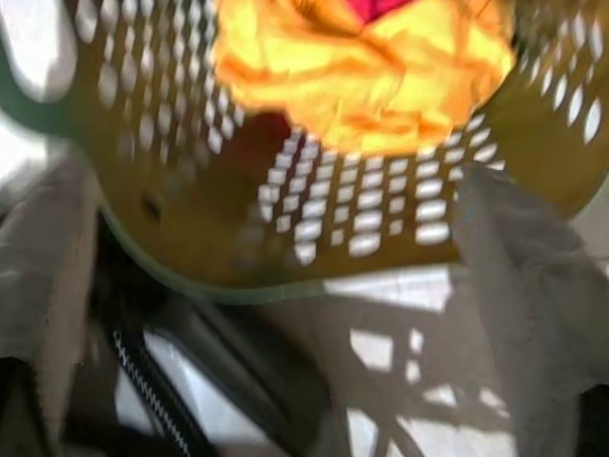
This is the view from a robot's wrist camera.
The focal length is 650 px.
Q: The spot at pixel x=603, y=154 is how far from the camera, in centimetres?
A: 33 cm
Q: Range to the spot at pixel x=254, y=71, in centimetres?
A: 49 cm
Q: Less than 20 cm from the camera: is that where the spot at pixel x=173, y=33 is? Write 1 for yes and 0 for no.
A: 0
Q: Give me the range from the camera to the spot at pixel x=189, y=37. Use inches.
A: 20 in
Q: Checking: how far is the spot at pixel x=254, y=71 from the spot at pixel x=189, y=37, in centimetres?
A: 6 cm
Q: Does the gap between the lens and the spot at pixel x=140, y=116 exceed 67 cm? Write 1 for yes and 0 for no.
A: 0
